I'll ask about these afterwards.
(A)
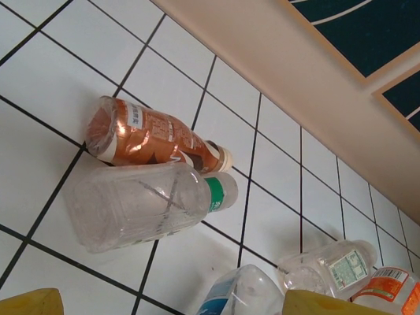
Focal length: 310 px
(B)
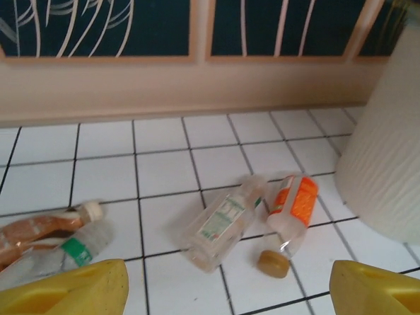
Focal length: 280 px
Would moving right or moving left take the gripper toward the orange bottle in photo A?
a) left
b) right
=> a
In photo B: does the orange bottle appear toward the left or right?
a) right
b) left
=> a
